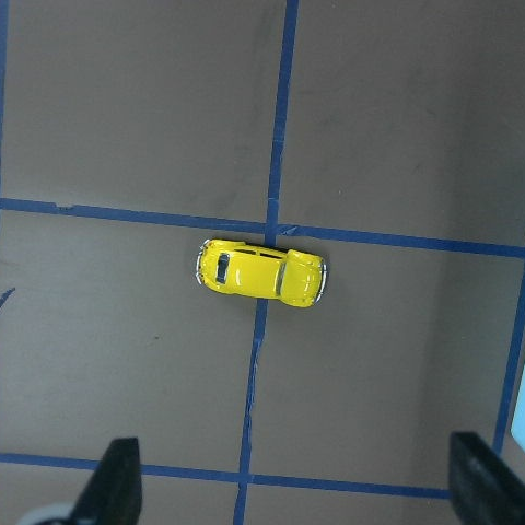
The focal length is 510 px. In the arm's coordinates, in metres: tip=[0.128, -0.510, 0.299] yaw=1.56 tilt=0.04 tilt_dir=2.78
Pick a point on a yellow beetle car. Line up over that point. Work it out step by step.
Yellow beetle car: at (231, 267)
Where the gripper would land: (263, 302)
Gap right in the image ≈ -0.027 m
Gap up in the image ≈ 0.036 m
Image right, in the arm's axes = (cos(yaw), sin(yaw)) = (cos(1.56), sin(1.56)) = (0.011, 1.000)
Image up, in the arm's axes = (-sin(yaw), cos(yaw)) = (-1.000, 0.011)
Move = gap right · image right + gap up · image up = -0.027 · (0.011, 1.000) + 0.036 · (-1.000, 0.011) = (-0.036, -0.027) m
New position = tip + move = (0.128, -0.510) + (-0.036, -0.027) = (0.092, -0.537) m
Distance to move = √((-0.036)² + (-0.027)²) = 0.045 m
Already lined up (within 0.02 m)? 0.045 ≥ 0.02, so no
